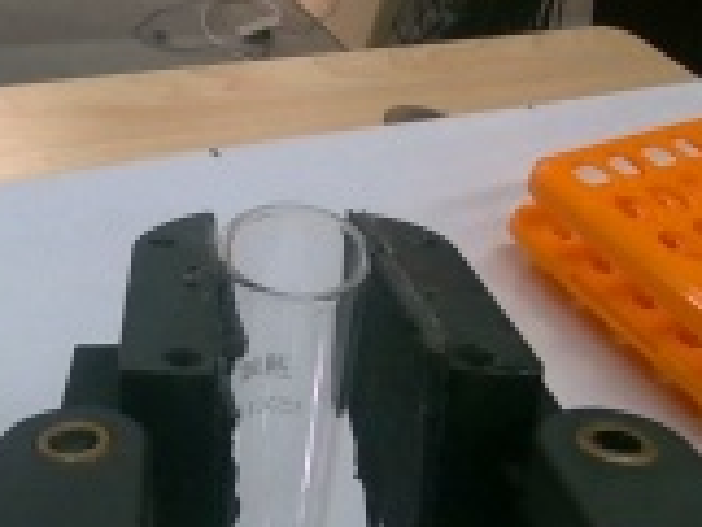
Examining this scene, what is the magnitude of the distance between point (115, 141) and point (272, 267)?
0.359 metres

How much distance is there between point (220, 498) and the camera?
0.084m

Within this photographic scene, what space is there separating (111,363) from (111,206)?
29.9 centimetres

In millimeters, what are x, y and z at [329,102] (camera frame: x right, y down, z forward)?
(-14, -89, 530)

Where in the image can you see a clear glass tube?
(281,433)

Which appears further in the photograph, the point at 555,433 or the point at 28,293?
the point at 28,293

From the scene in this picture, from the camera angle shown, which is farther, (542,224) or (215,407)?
(542,224)

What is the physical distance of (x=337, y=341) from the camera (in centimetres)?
9.8

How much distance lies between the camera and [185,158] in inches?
16.30

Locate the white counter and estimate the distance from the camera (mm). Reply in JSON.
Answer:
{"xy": [6, 254], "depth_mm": 336}

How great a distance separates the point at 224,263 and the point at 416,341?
24mm

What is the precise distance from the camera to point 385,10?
1.902 metres

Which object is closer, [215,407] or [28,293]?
[215,407]

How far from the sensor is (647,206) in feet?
1.290

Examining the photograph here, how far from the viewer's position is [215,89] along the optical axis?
0.510 metres

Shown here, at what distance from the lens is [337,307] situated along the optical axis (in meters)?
0.097

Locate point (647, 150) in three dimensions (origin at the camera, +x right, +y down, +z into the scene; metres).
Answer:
(0.124, -0.049, 0.435)

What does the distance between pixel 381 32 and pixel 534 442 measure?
1.921m

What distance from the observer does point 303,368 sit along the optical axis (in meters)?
0.098
